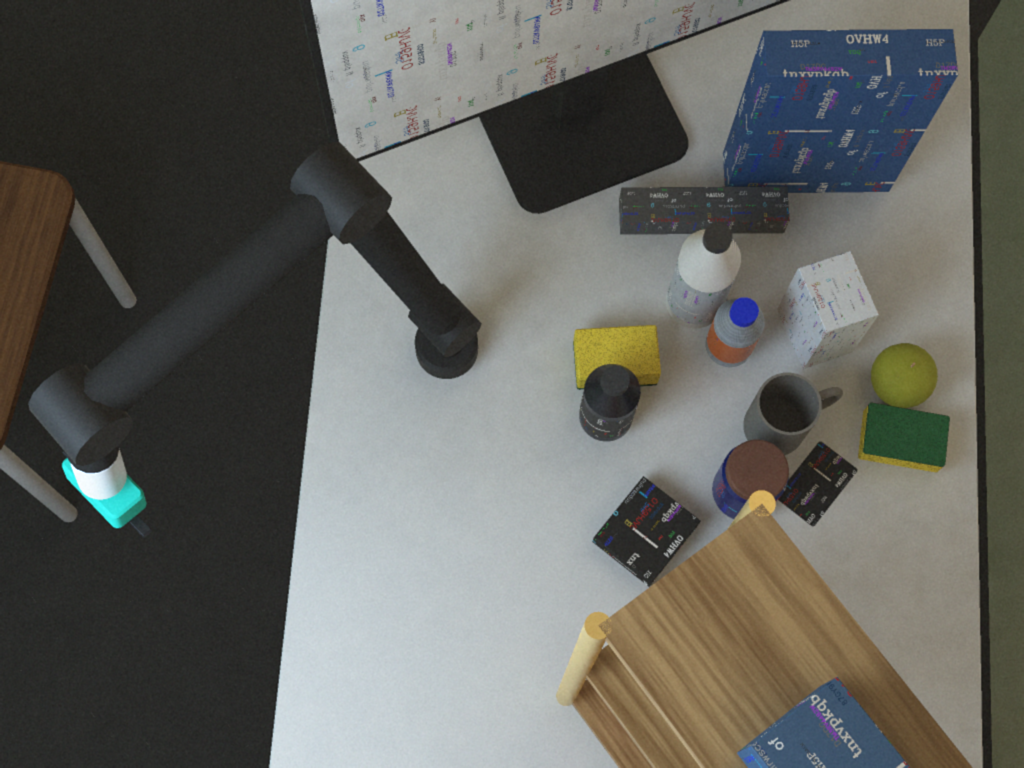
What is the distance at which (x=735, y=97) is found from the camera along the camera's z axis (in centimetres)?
192.0

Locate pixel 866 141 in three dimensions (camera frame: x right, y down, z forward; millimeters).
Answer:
(392, -268, 1753)

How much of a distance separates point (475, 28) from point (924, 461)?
686 millimetres

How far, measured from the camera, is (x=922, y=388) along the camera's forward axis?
175.3cm

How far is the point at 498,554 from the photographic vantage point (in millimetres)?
1750

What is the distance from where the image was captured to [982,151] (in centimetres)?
280.8

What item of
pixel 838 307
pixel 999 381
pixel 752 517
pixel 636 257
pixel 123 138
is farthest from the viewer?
pixel 123 138

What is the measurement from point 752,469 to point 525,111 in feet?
1.736

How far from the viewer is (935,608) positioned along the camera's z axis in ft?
5.709

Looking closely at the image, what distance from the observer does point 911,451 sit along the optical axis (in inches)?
69.27

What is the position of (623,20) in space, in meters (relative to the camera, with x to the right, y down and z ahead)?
(0.118, -0.385, 1.680)

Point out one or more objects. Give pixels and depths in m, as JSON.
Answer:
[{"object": "sponge", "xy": [619, 351], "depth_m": 1.779}]

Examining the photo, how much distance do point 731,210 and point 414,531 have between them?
1.705 ft

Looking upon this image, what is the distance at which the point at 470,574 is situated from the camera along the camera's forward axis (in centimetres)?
174.3

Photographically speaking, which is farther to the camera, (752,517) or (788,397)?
(788,397)

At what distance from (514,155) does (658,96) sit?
0.191m

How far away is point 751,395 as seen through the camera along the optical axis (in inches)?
71.22

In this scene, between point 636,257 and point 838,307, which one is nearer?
point 838,307
